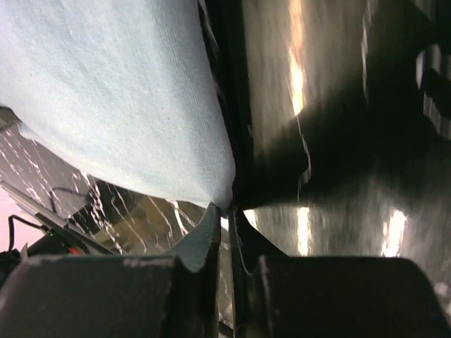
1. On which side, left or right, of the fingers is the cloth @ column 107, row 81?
Left.
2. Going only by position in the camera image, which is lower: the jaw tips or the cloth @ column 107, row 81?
The jaw tips.
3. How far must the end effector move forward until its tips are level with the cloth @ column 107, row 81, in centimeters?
4.5 centimeters.
